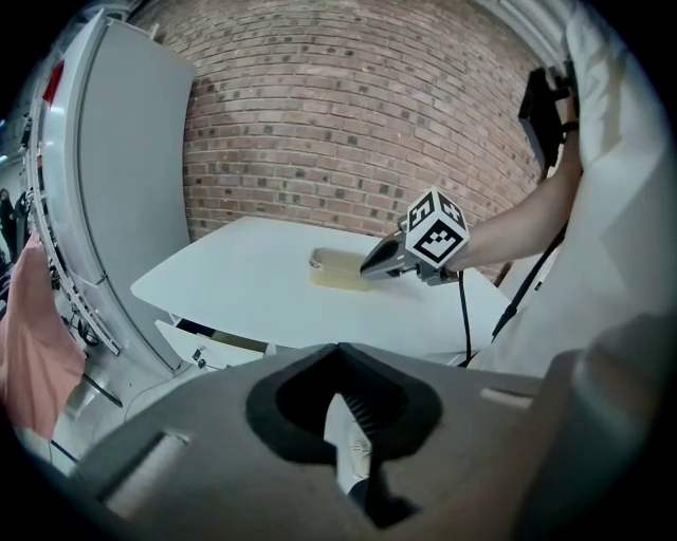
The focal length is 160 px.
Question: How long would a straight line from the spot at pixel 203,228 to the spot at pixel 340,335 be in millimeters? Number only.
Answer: 953

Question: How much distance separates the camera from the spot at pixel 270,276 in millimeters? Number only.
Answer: 364

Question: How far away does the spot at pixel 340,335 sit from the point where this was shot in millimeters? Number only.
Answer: 265

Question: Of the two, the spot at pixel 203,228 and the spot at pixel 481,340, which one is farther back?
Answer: spot at pixel 203,228

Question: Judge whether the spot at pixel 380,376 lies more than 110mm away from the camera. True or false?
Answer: False.

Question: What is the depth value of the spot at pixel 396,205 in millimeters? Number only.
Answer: 715

